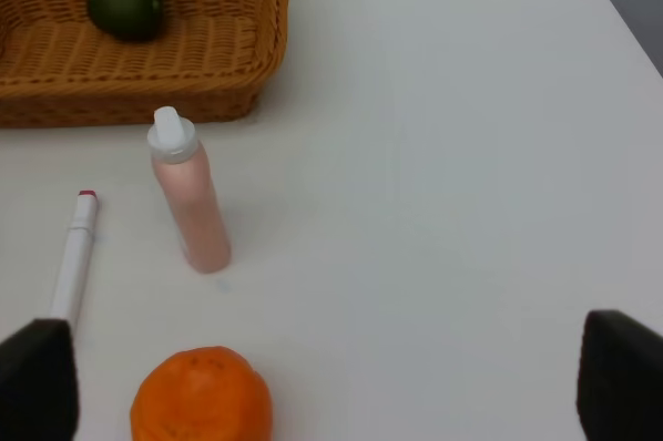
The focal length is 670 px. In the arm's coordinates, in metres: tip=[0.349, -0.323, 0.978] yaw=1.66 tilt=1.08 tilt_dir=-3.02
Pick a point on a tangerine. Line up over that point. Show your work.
Tangerine: at (203, 397)
Where the gripper would land: below the picture
Error right in the picture ≈ -0.069 m
Error up in the picture ≈ 0.078 m
Picture right, in the arm's axes = (cos(yaw), sin(yaw)) = (cos(1.66), sin(1.66)) = (-0.089, 0.996)
Picture up, in the arm's axes = (-sin(yaw), cos(yaw)) = (-0.996, -0.089)
Move = error right × picture right + error up × picture up = -0.069 × (-0.089, 0.996) + 0.078 × (-0.996, -0.089) = (-0.072, -0.076) m
Target = tip + move = (0.349, -0.323) + (-0.072, -0.076) = (0.277, -0.399) m
Length of the move = √((-0.072)² + (-0.076)²) = 0.105 m
Lined up before moving (within 0.02 m)? 0.105 ≥ 0.02, so no
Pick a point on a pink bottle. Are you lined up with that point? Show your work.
Pink bottle: at (192, 197)
Where the gripper would land: below the picture
Error right in the picture ≈ -0.079 m
Error up in the picture ≈ 0.181 m
Picture right, in the arm's axes = (cos(yaw), sin(yaw)) = (cos(1.66), sin(1.66)) = (-0.089, 0.996)
Picture up, in the arm's axes = (-sin(yaw), cos(yaw)) = (-0.996, -0.089)
Move = error right × picture right + error up × picture up = -0.079 × (-0.089, 0.996) + 0.181 × (-0.996, -0.089) = (-0.173, -0.095) m
Target = tip + move = (0.349, -0.323) + (-0.173, -0.095) = (0.176, -0.418) m
Length of the move = √((-0.173)² + (-0.095)²) = 0.197 m
Lined up (within 0.02 m)? 0.197 ≥ 0.02, so no
